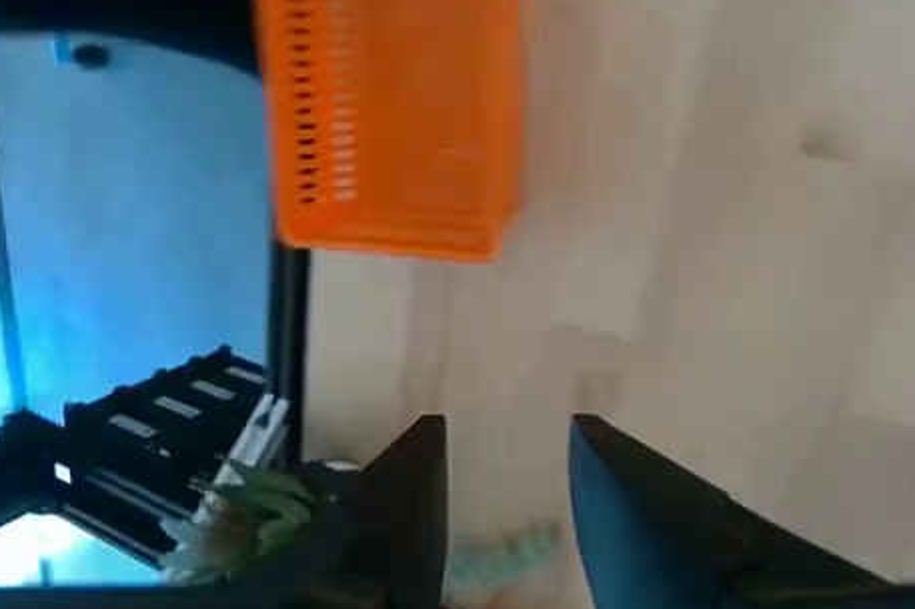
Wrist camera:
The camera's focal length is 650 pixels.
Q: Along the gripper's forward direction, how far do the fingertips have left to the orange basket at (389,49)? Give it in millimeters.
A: ~256 mm
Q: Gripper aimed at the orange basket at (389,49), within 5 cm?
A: nope
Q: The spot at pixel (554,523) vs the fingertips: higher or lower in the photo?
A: lower
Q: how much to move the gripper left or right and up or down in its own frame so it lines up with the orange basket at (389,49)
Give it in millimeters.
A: 42 mm to the left and 76 mm up
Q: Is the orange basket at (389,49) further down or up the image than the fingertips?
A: up
